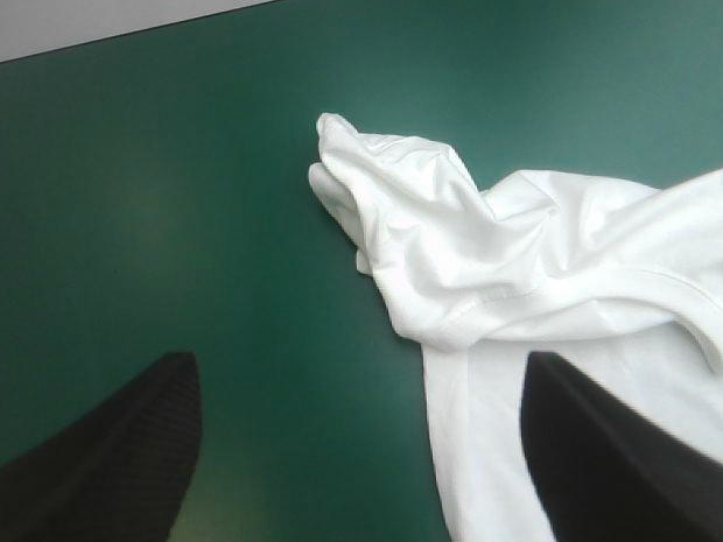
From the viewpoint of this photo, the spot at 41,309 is 42.9cm away.
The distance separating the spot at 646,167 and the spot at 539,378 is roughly 34.2cm.
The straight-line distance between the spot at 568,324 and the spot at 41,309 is 37.1cm.
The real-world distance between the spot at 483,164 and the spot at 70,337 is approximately 32.2cm.
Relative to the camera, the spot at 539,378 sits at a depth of 10.9cm.
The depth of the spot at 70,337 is 42.1cm.
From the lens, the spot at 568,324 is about 37.1cm away.
